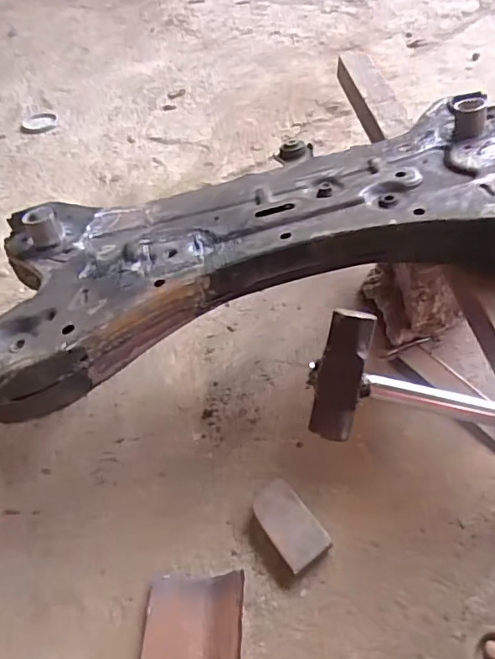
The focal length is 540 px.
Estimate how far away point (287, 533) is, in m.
0.636
